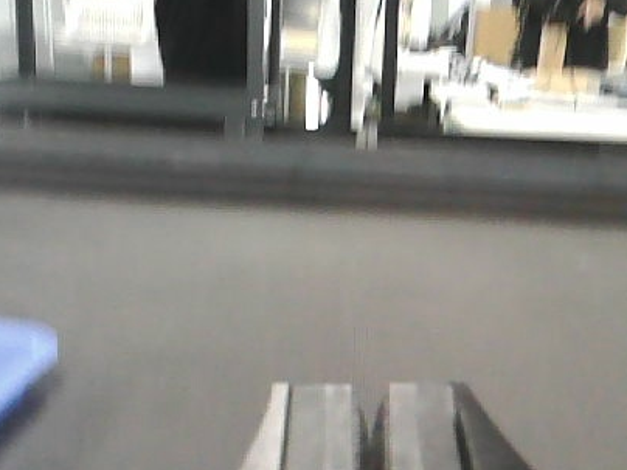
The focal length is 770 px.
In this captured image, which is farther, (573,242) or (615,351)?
(573,242)

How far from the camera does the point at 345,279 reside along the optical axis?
74.6 centimetres

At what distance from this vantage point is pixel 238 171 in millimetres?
1031

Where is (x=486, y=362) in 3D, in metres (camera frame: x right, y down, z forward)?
(0.129, 0.095, 0.566)

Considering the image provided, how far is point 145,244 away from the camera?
2.800 feet

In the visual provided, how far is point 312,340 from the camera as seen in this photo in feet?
1.966

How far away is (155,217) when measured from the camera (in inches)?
38.14

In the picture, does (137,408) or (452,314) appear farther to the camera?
(452,314)

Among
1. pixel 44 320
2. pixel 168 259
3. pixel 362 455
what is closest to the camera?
pixel 362 455

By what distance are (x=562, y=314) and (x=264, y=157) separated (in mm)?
500

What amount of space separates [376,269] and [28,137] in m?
0.590

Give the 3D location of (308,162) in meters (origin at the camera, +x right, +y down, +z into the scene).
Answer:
(-0.007, -0.097, 1.016)

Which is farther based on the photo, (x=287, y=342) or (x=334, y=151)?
(x=334, y=151)

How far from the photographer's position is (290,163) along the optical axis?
40.06 inches

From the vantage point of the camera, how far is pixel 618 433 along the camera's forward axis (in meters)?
0.467

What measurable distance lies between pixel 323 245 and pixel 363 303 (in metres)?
0.183

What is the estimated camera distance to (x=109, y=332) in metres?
0.615

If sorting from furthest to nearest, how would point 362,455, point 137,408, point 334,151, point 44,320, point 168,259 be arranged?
point 334,151, point 168,259, point 44,320, point 137,408, point 362,455

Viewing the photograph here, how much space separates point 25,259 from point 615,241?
647mm

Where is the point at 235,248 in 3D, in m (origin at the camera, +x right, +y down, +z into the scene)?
(-0.085, 0.015, 0.840)

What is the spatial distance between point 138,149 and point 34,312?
44.2cm

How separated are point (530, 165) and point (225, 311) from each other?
0.529m

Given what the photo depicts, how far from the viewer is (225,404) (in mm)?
498
